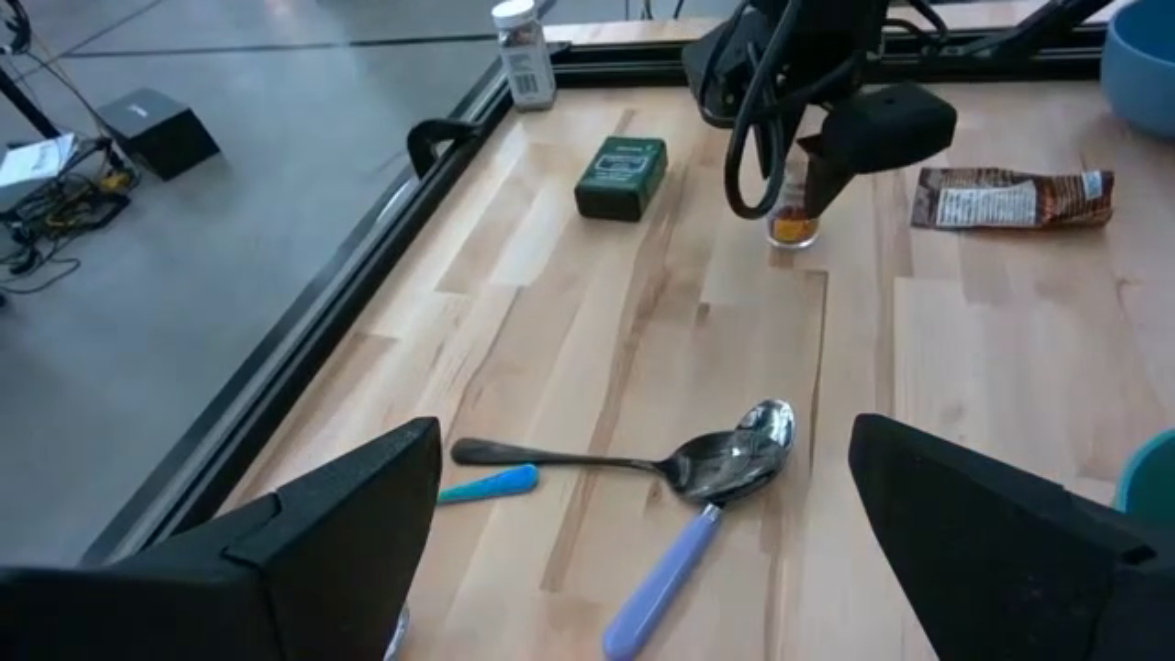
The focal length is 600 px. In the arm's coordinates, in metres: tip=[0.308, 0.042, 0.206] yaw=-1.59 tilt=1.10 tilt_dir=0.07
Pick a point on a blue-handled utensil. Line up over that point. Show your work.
Blue-handled utensil: pixel (491, 481)
Spot straight below the gripper: below the image
Gap right in the image ≈ -0.111 m
Gap up in the image ≈ 0.119 m
Image right, in the arm's axes = (cos(yaw), sin(yaw)) = (cos(-1.59), sin(-1.59)) = (-0.019, -1.000)
Image up, in the arm's axes = (-sin(yaw), cos(yaw)) = (1.000, -0.019)
Move = gap right × image right + gap up × image up = -0.111 × (-0.019, -1.000) + 0.119 × (1.000, -0.019) = (0.121, 0.109) m
New position = tip + move = (0.308, 0.042) + (0.121, 0.109) = (0.429, 0.151) m
Distance to move = √(0.121² + 0.109²) = 0.163 m
Lined up already (within 0.02 m)? 0.163 ≥ 0.02, so no
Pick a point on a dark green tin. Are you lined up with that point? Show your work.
Dark green tin: pixel (623, 177)
Spot straight below the gripper: below the image
Gap right in the image ≈ -0.017 m
Gap up in the image ≈ 0.380 m
Image right, in the arm's axes = (cos(yaw), sin(yaw)) = (cos(-1.59), sin(-1.59)) = (-0.019, -1.000)
Image up, in the arm's axes = (-sin(yaw), cos(yaw)) = (1.000, -0.019)
Move = gap right × image right + gap up × image up = -0.017 × (-0.019, -1.000) + 0.380 × (1.000, -0.019) = (0.380, 0.010) m
New position = tip + move = (0.308, 0.042) + (0.380, 0.010) = (0.688, 0.052) m
Distance to move = √(0.380² + 0.010²) = 0.380 m
Lined up (within 0.02 m)? 0.380 ≥ 0.02, so no
